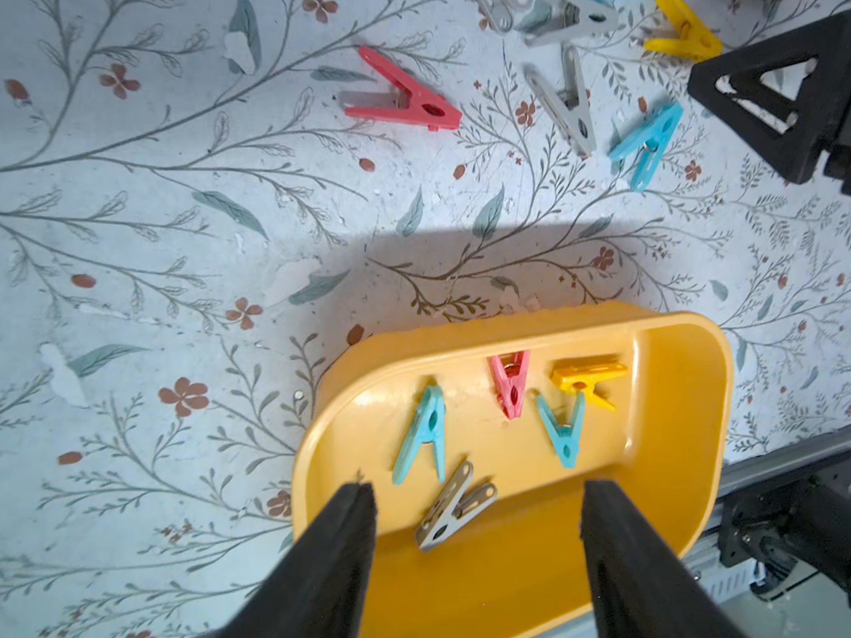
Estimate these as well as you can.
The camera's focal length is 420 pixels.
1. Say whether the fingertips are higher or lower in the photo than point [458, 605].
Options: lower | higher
higher
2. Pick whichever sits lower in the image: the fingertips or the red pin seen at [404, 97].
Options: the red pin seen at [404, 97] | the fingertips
the fingertips
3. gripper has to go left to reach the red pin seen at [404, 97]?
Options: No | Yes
Yes
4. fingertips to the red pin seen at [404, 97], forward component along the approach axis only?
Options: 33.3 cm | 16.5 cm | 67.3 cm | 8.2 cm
16.5 cm
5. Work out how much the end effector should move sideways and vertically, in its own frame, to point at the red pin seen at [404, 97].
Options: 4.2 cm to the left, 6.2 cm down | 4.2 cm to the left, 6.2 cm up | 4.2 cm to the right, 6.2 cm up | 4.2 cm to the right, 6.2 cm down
4.2 cm to the left, 6.2 cm up
